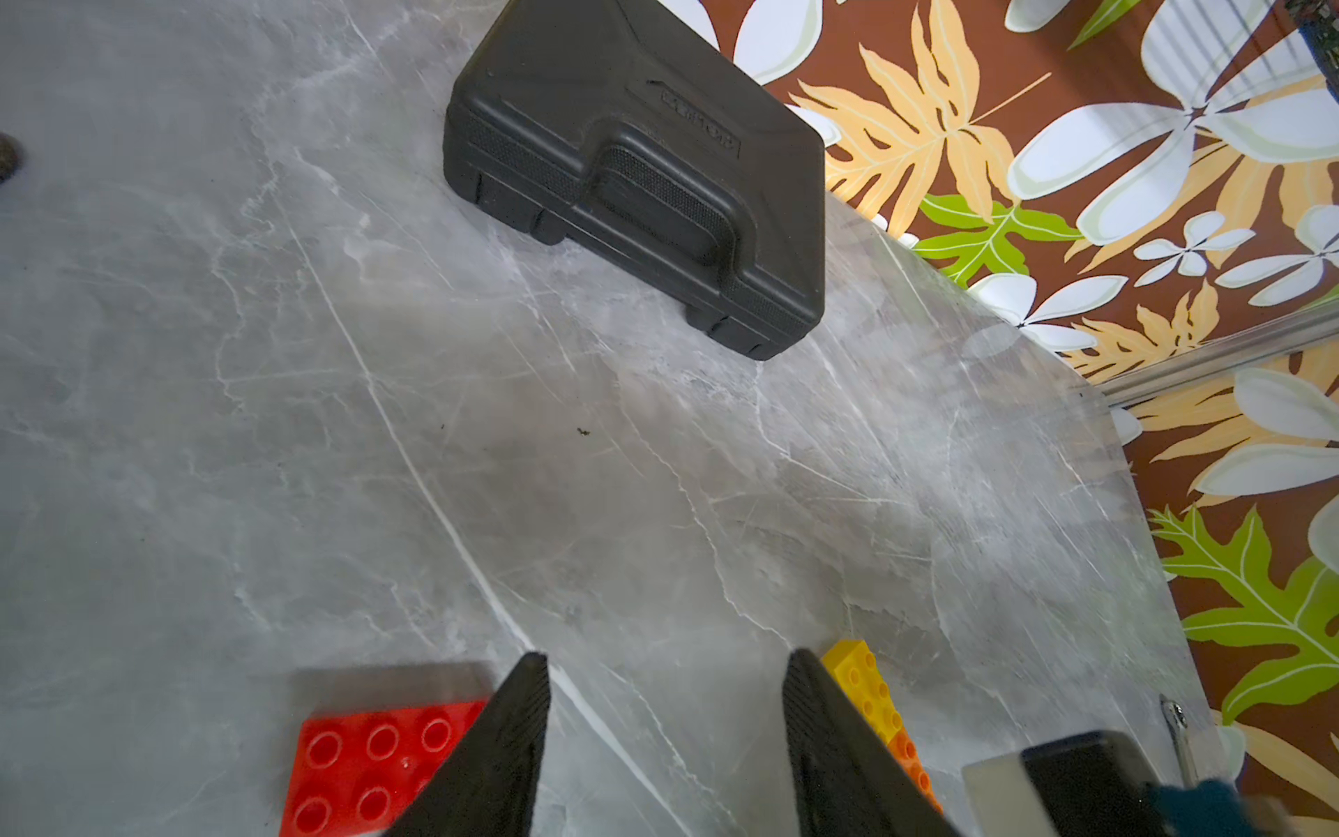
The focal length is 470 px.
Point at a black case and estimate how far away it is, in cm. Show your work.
Location: (616, 144)
Edges: (475, 52), (823, 247)
Span in the image = √((823 − 475)² + (247 − 52)²) = 399 px
Physical span ≈ 22.1 cm
Distance from the camera = focal length × physical span / span in the image = 470 × 22.1 / 399 = 26.0 cm
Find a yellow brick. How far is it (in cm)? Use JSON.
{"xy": [848, 660], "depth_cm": 26.7}
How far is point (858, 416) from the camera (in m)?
0.381
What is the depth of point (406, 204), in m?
0.249
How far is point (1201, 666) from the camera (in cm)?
57.6
